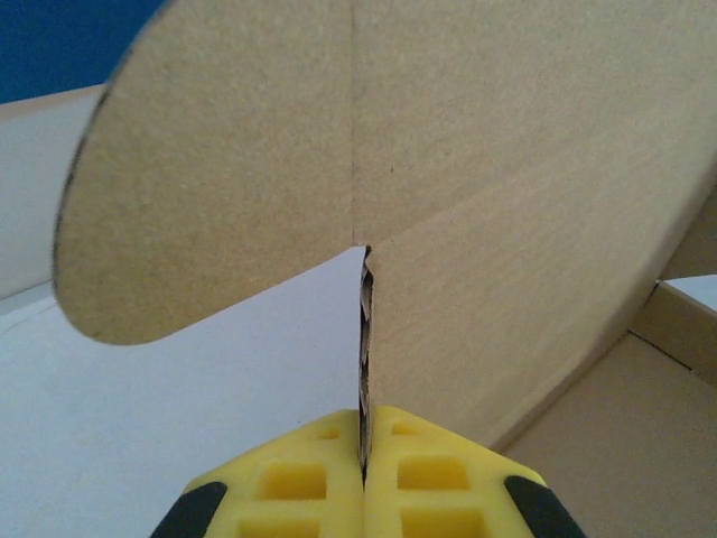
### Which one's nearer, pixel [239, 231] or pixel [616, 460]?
Between pixel [616, 460] and pixel [239, 231], the nearer to the camera turns out to be pixel [239, 231].

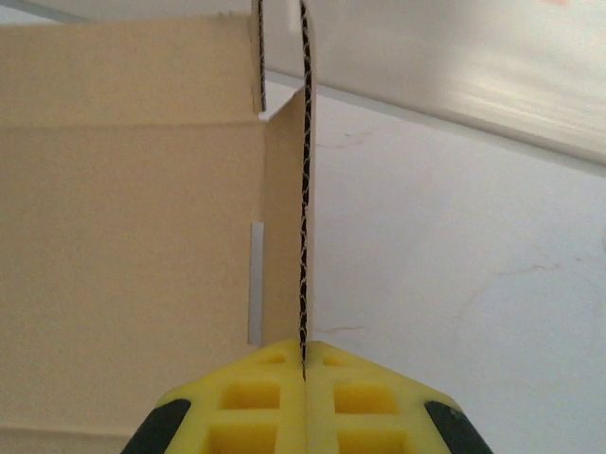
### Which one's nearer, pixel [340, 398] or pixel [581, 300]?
Between pixel [581, 300] and pixel [340, 398], the nearer to the camera turns out to be pixel [340, 398].

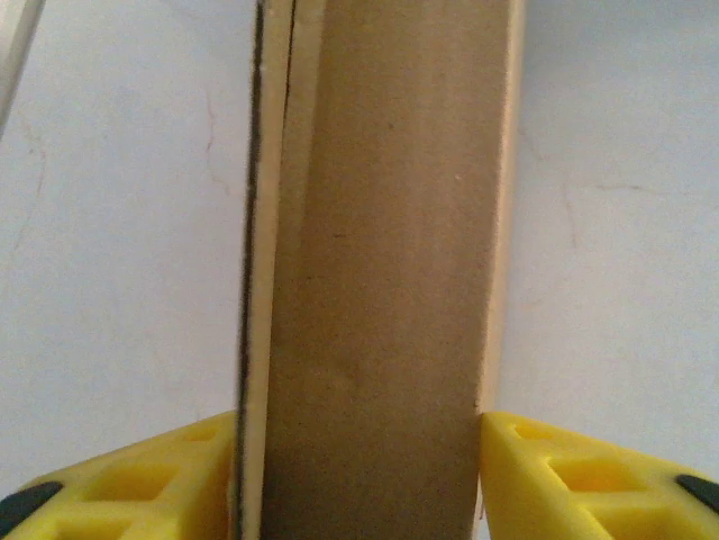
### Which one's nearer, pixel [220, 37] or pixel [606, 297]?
Between pixel [606, 297] and pixel [220, 37], the nearer to the camera turns out to be pixel [606, 297].

